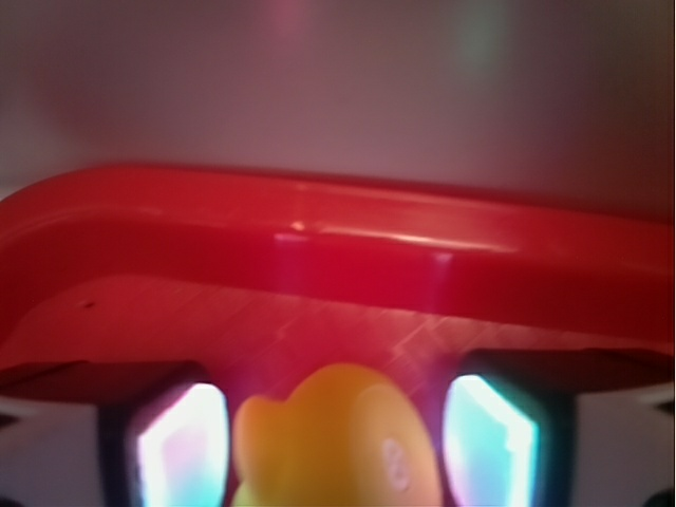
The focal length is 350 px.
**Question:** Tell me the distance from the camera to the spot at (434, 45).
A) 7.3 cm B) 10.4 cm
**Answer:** A

